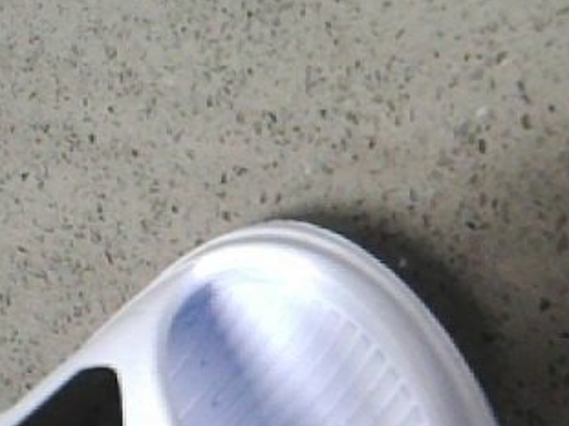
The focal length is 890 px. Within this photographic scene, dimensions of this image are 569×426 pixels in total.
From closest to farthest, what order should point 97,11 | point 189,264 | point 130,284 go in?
point 189,264 → point 130,284 → point 97,11

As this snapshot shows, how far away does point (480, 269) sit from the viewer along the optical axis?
17.7 cm

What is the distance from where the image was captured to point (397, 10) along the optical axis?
196mm

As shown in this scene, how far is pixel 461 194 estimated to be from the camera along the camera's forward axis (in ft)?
0.594

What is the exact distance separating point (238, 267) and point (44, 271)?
102 mm

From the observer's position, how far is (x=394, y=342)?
156 mm

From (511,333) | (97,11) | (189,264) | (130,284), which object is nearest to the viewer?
(511,333)

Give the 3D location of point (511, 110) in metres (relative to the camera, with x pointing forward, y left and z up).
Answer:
(0.175, -0.045, 0.021)

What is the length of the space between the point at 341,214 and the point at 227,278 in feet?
0.097

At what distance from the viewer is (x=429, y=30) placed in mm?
190

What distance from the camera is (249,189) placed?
8.65 inches

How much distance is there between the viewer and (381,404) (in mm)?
165

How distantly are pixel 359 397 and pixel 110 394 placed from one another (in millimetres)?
70

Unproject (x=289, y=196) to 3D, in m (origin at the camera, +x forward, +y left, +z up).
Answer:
(0.211, -0.001, 0.004)

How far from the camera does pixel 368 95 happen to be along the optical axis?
0.199 m

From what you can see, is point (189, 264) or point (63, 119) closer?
point (189, 264)

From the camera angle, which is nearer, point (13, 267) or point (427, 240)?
point (427, 240)

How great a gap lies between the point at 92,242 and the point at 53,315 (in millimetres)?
25

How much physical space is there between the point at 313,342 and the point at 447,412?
3.9cm

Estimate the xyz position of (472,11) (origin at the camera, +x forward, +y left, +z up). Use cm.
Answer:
(18.4, -3.9, 4.2)

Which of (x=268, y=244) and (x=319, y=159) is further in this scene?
(x=319, y=159)

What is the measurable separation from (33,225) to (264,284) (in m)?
0.113

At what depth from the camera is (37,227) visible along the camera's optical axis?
27.3cm
